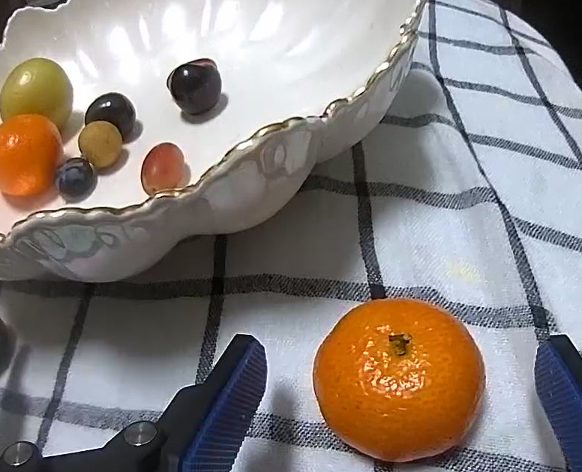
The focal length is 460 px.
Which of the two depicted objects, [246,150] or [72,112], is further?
[72,112]

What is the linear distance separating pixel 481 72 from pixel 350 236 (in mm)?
139

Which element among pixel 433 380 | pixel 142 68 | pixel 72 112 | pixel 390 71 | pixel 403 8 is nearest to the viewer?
pixel 433 380

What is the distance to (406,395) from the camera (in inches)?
4.01

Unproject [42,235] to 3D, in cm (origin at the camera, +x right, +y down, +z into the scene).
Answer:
(-6.7, 0.1, 11.0)

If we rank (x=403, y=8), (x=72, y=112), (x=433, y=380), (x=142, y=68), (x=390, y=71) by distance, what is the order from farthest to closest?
(x=142, y=68) > (x=72, y=112) > (x=403, y=8) > (x=390, y=71) > (x=433, y=380)

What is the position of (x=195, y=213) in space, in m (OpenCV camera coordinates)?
(-0.027, -0.006, 0.129)

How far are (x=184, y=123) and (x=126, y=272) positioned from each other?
4.51 inches

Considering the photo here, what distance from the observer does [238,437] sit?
10.2 centimetres

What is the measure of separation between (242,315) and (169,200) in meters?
0.059

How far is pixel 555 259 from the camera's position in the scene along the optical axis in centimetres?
14.6

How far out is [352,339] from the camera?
0.115m

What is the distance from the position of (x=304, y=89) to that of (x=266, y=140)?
0.436 feet

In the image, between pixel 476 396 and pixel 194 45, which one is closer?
pixel 476 396

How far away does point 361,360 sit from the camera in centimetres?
11.0

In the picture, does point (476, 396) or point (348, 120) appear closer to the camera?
point (476, 396)

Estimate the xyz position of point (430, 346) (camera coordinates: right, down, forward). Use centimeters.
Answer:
(3.3, 2.7, 10.6)

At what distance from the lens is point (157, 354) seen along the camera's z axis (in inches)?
6.24

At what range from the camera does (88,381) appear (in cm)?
15.5

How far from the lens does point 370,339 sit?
0.112 metres

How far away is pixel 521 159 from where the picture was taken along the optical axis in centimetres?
18.3

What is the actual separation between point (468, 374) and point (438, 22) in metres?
0.259

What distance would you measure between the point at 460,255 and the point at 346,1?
6.37 inches
